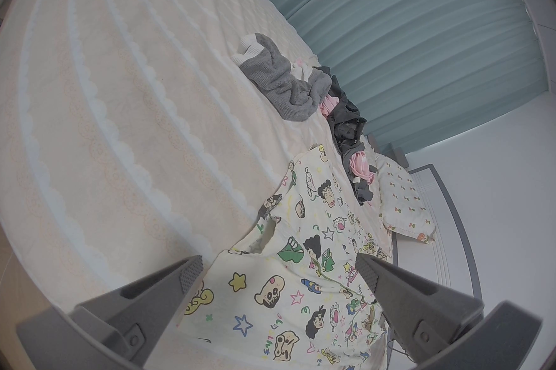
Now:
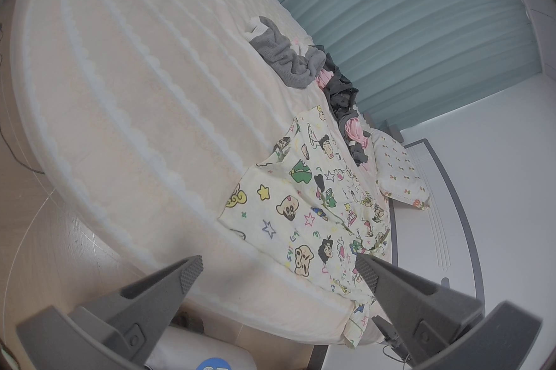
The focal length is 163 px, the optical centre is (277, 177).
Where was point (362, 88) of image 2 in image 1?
[367, 111]
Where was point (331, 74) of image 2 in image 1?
[336, 101]
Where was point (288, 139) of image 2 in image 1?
[279, 196]
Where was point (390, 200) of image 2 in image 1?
[394, 233]
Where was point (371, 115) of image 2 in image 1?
[375, 138]
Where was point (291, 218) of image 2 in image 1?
[273, 303]
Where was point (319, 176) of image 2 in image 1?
[316, 238]
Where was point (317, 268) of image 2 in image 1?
[301, 349]
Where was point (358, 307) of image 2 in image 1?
[348, 368]
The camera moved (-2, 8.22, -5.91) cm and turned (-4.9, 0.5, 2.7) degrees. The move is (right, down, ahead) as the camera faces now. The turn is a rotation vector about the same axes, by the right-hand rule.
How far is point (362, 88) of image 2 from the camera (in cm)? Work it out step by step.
Same point in image 1: (367, 111)
Lens distortion: too large to triangulate
Depth ~ 134.1 cm
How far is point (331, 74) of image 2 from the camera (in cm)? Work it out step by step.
Same point in image 1: (336, 101)
Lens distortion: too large to triangulate
Depth ~ 57.2 cm
